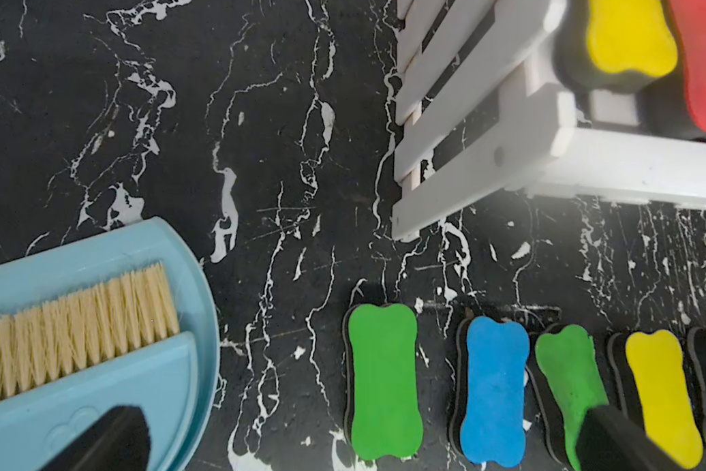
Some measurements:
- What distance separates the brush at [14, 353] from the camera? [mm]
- 223 mm.
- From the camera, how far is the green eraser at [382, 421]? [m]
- 0.239 m.
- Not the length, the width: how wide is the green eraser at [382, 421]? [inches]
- 1.4 in.
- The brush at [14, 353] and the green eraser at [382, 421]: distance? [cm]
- 18.5 cm.
